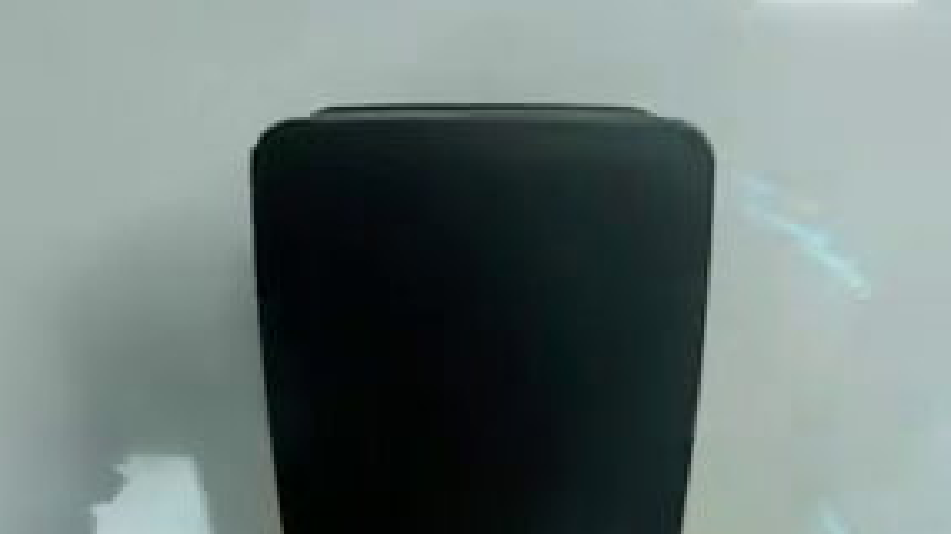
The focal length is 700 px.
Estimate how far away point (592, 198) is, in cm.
7.3
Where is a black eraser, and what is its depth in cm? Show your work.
Pixel: (485, 415)
Edge pixels: (275, 468), (689, 468)
Size in pixels = 689 - 275 = 414 px
Actual size: about 5.0 cm
Distance = focal length * actual size / size in pixels = 700 * 5.0 / 414 = 8.5 cm
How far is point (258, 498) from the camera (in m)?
0.12
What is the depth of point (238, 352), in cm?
11.3
